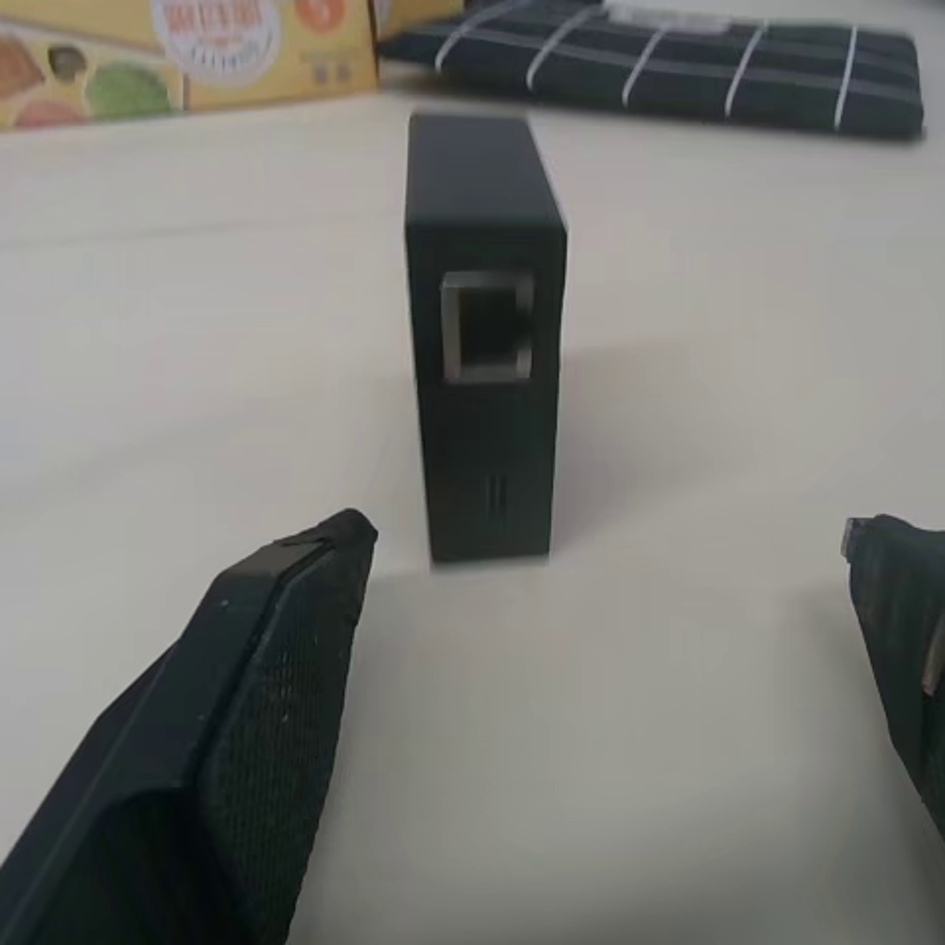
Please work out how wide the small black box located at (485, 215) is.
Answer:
1.8 cm
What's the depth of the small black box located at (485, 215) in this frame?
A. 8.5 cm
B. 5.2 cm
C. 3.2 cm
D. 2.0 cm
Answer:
A
